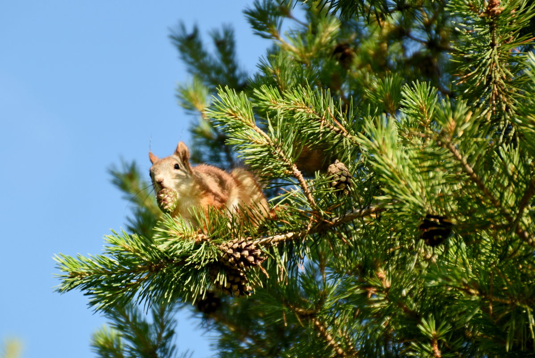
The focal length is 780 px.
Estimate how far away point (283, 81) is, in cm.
88.7
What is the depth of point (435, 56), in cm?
107.5
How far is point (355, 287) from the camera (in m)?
0.770
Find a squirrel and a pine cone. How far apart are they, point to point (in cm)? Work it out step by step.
Squirrel: at (205, 189), depth ~ 94.4 cm
Pine cone: at (241, 254), depth ~ 66.1 cm
Offset across the image ~ 7.3 cm
Depth offset = 94.4 - 66.1 = 28.3 cm
Total distance = sqrt(offset across the image**2 + depth offset**2) = sqrt(7.3**2 + 28.3**2) = 29.2 cm
